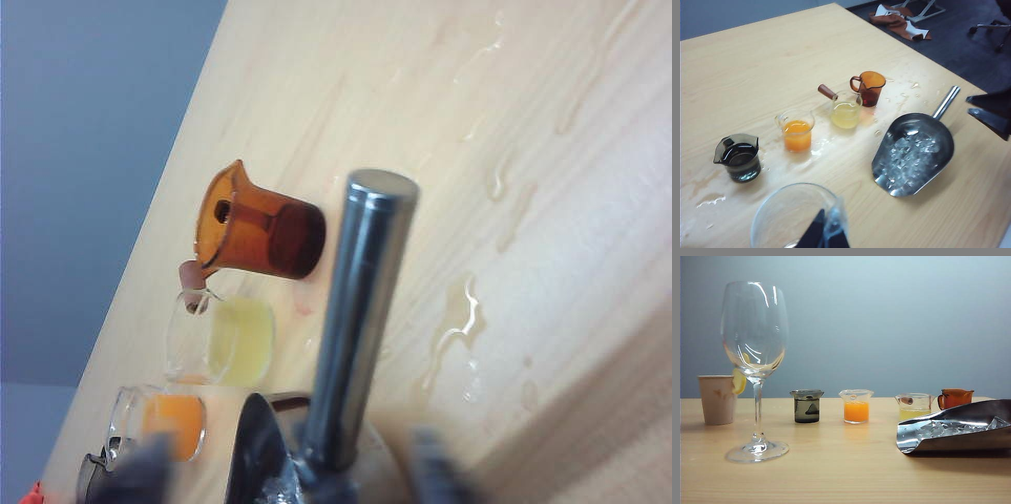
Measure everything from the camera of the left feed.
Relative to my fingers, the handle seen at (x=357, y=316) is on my right.
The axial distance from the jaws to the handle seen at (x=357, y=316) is 4.0 cm.
